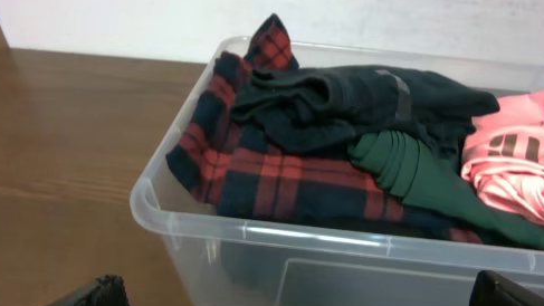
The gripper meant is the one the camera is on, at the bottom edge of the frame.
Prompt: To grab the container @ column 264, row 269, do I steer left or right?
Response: left

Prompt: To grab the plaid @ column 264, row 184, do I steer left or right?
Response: left

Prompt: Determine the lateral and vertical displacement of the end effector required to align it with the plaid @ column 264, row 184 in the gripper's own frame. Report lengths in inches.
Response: left: 0.7in / down: 2.1in

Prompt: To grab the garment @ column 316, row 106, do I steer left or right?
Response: right

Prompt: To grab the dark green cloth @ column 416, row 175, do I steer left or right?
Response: right

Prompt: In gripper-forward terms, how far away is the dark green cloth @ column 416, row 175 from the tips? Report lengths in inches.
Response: about 6.2in

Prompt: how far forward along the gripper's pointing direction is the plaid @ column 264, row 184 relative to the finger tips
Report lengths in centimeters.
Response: about 15.4cm

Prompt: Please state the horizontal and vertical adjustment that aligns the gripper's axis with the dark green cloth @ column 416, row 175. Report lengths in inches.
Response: right: 3.5in / down: 1.9in

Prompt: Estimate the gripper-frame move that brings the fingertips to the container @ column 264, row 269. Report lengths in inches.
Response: left: 0.7in / down: 3.9in / forward: 4.6in

